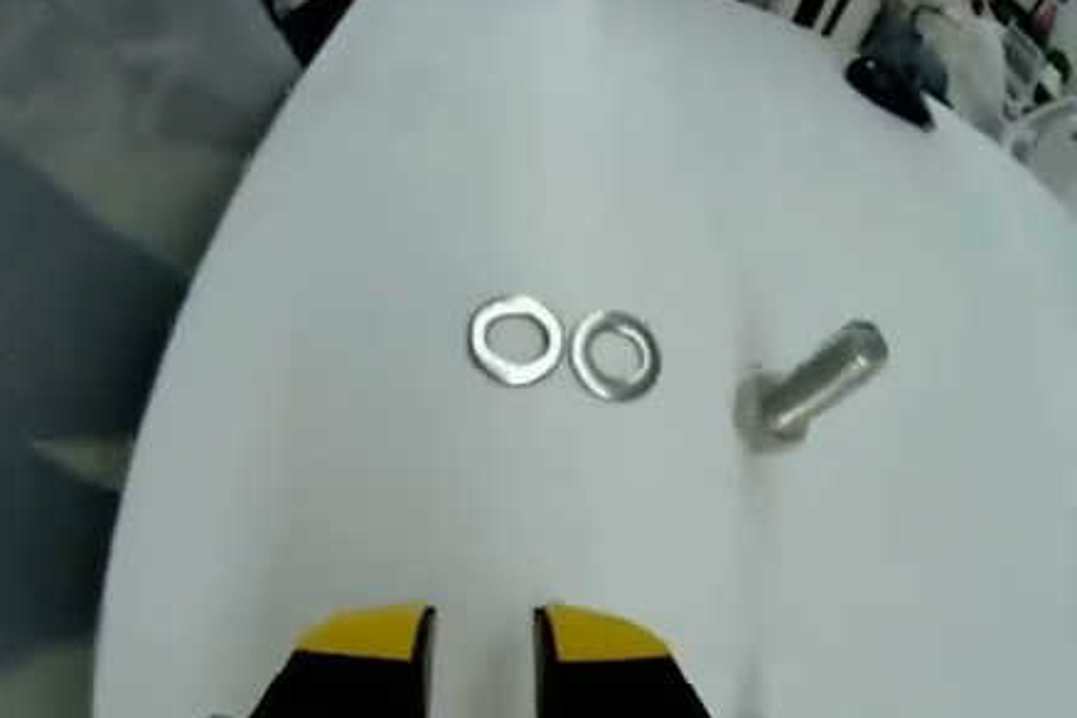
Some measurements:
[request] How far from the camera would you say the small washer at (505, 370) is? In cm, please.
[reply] 18.6 cm
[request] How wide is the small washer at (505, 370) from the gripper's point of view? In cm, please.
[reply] 3.4 cm
